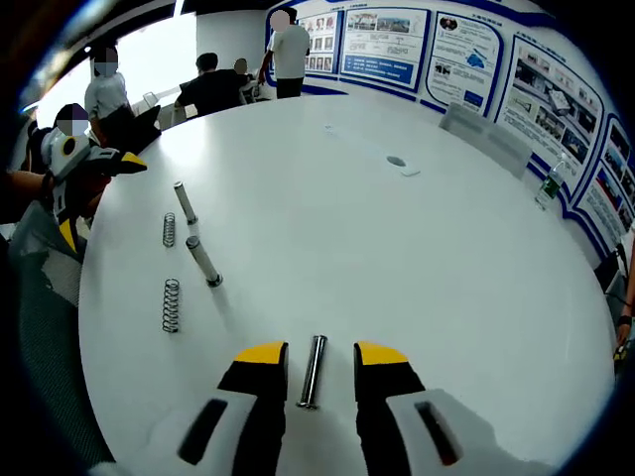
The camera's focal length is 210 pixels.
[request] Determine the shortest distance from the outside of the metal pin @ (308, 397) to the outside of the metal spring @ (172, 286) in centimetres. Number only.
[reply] 11.7
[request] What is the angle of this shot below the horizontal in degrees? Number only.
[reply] 48
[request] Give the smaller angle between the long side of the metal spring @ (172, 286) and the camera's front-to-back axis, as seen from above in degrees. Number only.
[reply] 21
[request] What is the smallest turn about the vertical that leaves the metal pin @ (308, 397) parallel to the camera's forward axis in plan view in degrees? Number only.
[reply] 6
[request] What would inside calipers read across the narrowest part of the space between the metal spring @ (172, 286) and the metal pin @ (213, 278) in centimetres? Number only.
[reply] 3.4
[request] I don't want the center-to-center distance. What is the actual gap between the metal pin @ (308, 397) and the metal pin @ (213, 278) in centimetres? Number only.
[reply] 9.9
